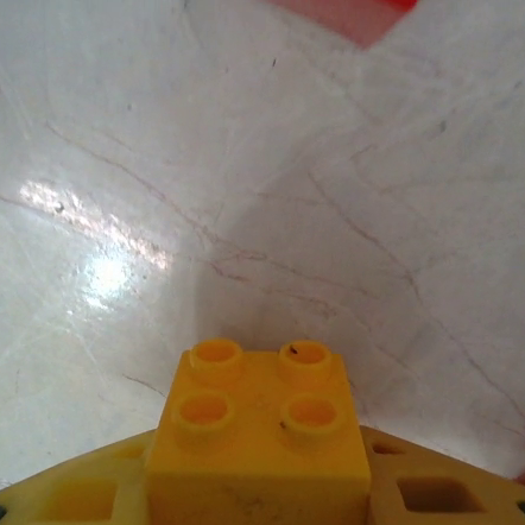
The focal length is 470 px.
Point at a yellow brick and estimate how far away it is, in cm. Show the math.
Position in the image: (259, 476)
Edge pixels: (150, 451), (364, 451)
Apparent size = 364 − 150 = 214 px
Real size ≈ 3.1 cm
Depth = focal length × real size ÷ apparent size = 470 × 3.1 ÷ 214 = 6.8 cm
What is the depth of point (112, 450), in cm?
8.0
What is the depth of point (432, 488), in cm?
6.9
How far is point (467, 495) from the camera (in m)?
0.064
